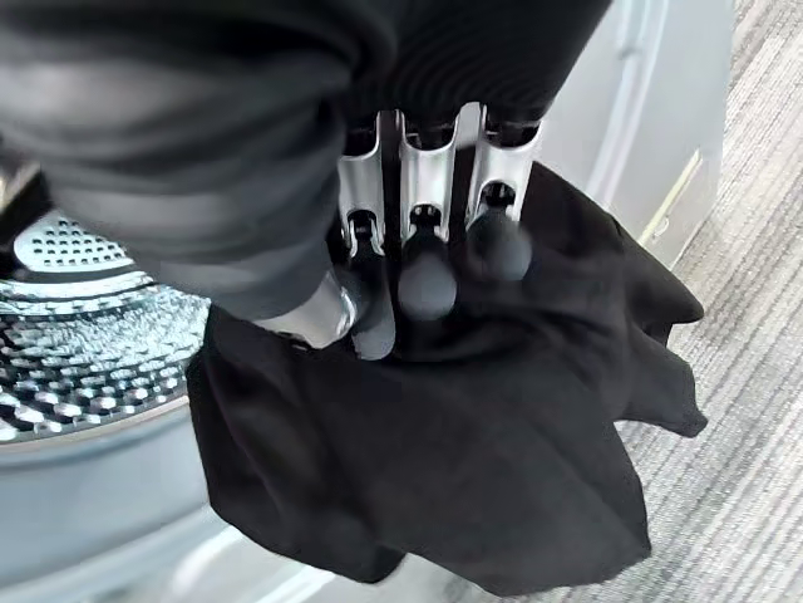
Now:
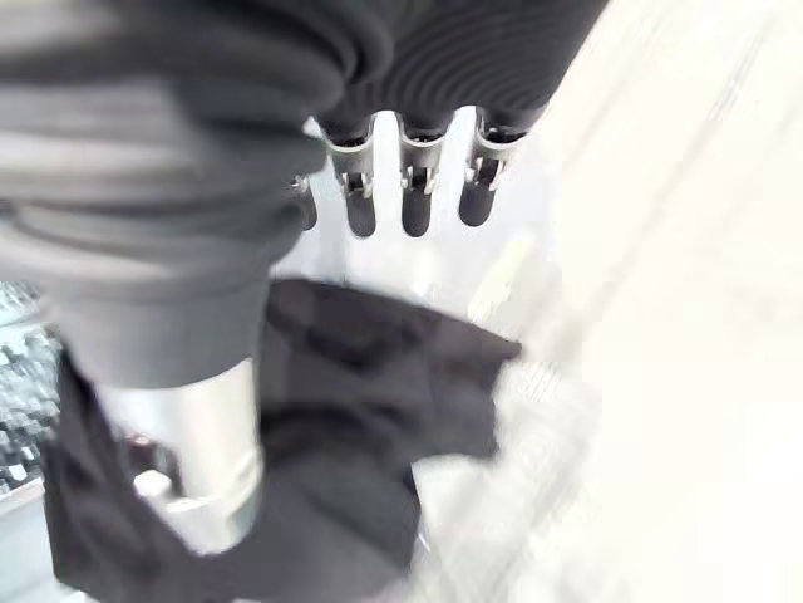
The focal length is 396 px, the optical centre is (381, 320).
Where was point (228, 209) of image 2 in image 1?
on the gripper
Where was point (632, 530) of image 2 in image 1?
out of view
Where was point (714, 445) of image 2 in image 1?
out of view
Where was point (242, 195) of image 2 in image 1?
on the gripper
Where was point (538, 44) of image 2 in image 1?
on the gripper
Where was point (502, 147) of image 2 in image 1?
on the gripper
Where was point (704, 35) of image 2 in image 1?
out of view
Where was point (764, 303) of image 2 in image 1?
out of view
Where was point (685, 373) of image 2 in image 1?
out of view
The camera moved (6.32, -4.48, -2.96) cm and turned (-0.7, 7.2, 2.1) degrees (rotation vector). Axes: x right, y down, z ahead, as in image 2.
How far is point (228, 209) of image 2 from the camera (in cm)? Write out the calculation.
Same point in image 1: it moves with the camera, so can't triangulate
Depth ≈ 5.3 cm
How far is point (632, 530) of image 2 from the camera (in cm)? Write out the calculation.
Same point in image 1: out of view, so can't triangulate
Depth ≈ 34.3 cm
